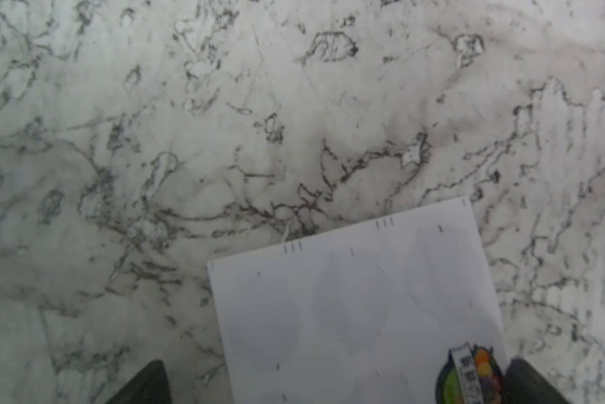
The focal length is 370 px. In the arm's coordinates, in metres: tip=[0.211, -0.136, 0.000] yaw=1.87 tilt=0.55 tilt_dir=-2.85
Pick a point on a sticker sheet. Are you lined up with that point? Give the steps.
Sticker sheet: at (358, 313)
Where the gripper would land: (328, 379)
Error right in the picture ≈ 0.008 m
Error up in the picture ≈ 0.016 m
Picture right, in the arm's axes = (cos(yaw), sin(yaw)) = (cos(1.87), sin(1.87)) = (-0.295, 0.956)
Picture up, in the arm's axes = (-sin(yaw), cos(yaw)) = (-0.956, -0.295)
Move = error right * picture right + error up * picture up = 0.008 * (-0.295, 0.956) + 0.016 * (-0.956, -0.295) = (-0.018, 0.003) m
Goal = tip + move = (0.211, -0.136) + (-0.018, 0.003) = (0.193, -0.133) m
Length of the move = sqrt((-0.018)^2 + 0.003^2) = 0.018 m
Lined up (within 0.02 m)? 0.018 < 0.02, so yes
